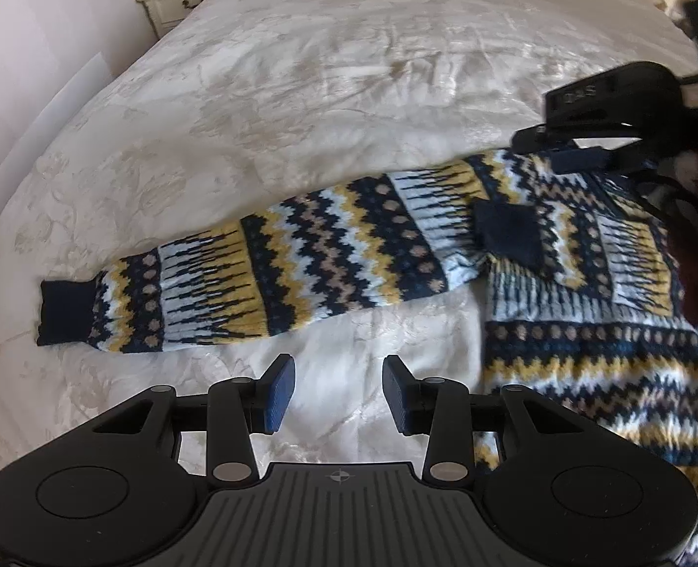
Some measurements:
What's the depth of the cream nightstand @ (176, 1) in this frame (inches)?
Its depth is about 40.9 inches.
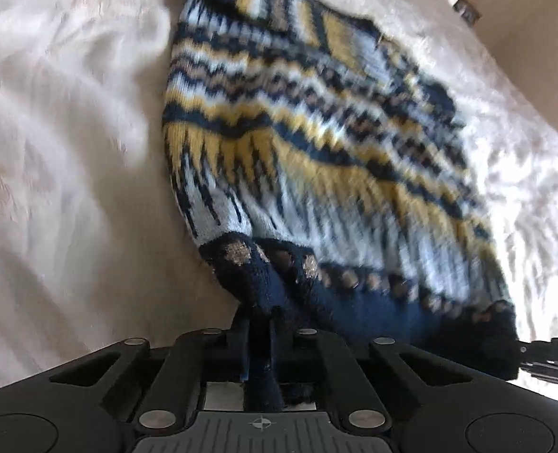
What's the depth of the small knitted sweater @ (313, 145) in this frame (inches)?
Its depth is about 9.8 inches.
